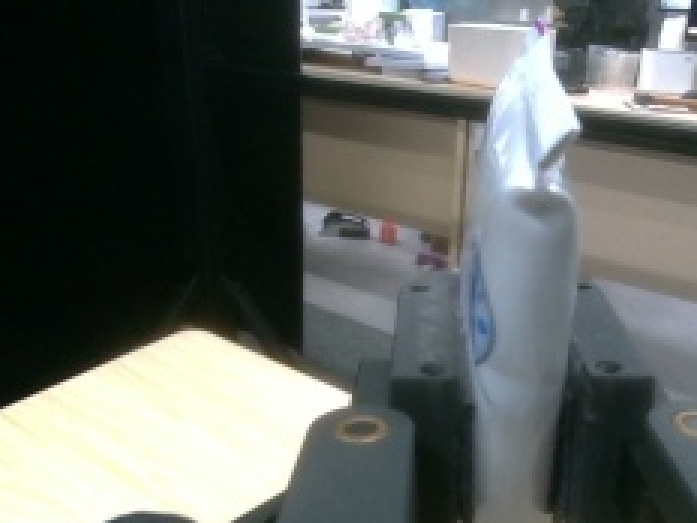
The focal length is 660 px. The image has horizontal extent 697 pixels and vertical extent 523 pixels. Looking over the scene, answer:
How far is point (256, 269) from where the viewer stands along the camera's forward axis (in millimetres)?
1614

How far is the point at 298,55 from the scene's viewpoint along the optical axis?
1357 mm

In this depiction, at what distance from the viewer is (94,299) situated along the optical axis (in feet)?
4.890

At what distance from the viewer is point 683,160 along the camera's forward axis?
1342 millimetres

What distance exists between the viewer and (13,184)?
1294mm

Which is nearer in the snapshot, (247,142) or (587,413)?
(587,413)

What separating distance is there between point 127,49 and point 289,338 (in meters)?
0.728

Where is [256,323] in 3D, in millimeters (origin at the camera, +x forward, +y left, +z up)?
(1629, 216, -151)

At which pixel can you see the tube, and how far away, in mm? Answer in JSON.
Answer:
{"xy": [521, 220], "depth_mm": 68}

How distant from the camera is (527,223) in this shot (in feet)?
0.224

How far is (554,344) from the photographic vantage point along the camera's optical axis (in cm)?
7.3

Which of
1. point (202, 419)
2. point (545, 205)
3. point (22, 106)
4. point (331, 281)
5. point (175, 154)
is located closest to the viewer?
point (545, 205)

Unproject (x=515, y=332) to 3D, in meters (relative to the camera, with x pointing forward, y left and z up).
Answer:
(0.072, -0.019, -0.008)

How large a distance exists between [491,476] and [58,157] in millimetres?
1412

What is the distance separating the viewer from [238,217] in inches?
62.57

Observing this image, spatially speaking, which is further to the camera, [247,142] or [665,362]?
[665,362]

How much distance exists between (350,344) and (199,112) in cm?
80.5
